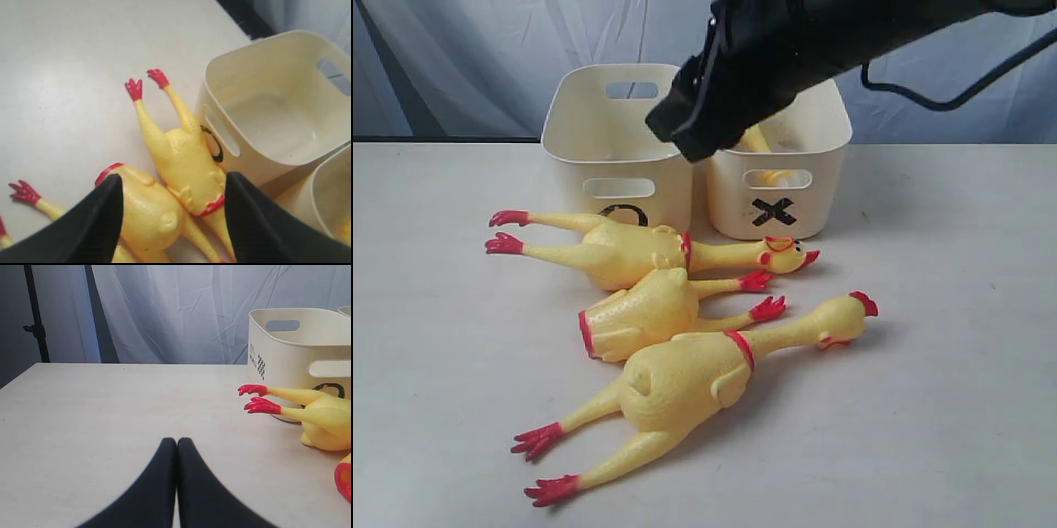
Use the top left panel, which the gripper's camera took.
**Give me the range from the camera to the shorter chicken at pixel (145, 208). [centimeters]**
31.5 cm

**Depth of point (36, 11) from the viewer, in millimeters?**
564 mm

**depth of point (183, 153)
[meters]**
0.360 m

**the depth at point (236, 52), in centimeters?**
39.0 cm

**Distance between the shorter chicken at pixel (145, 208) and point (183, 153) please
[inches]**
3.4 in

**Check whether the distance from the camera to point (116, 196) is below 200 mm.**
yes

